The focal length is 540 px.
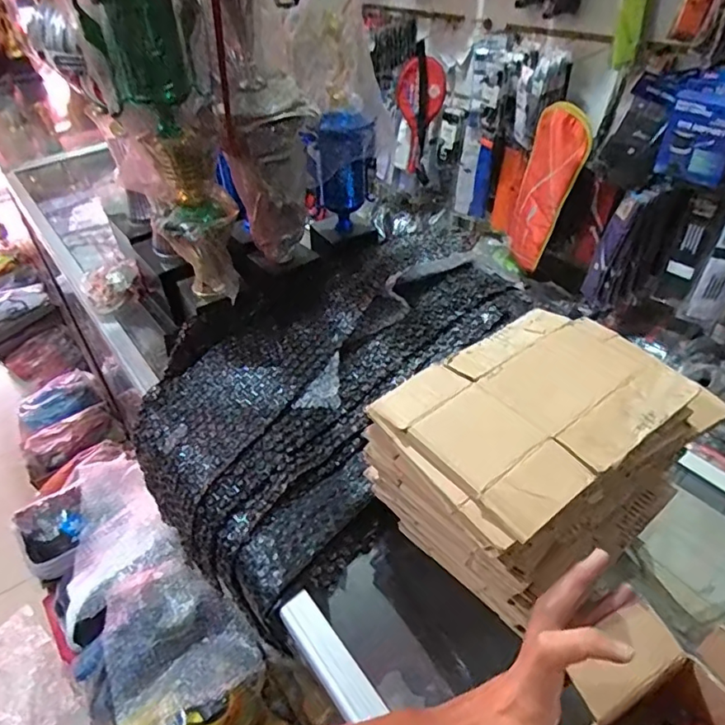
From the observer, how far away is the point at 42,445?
1.804 m

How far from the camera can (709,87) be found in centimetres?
143.3

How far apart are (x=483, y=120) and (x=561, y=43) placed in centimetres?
33.9

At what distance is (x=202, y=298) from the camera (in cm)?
67.0

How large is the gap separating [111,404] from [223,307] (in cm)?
143.5

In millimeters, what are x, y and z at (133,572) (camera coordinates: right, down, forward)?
(-454, 417, 1047)

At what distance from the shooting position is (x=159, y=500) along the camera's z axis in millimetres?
609

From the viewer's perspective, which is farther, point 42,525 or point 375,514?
point 42,525

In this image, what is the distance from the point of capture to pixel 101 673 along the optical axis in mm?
956

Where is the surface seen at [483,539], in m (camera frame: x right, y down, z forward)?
(0.082, 0.120, 0.363)

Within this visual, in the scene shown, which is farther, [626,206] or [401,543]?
[626,206]

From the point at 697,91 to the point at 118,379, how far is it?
1966mm

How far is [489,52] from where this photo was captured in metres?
1.971

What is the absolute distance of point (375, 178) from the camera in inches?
101.26

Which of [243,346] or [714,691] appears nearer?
[714,691]

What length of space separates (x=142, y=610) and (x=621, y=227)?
1694 mm

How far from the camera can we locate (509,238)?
219.2 cm

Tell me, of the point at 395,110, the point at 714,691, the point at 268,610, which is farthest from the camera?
the point at 395,110

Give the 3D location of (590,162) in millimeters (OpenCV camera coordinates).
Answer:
(729, -640, 1743)

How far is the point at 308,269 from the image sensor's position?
0.721m

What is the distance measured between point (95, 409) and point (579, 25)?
2.143 metres

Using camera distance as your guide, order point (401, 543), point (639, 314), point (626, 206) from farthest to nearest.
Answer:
point (639, 314) → point (626, 206) → point (401, 543)

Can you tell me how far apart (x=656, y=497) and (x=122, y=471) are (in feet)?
3.671
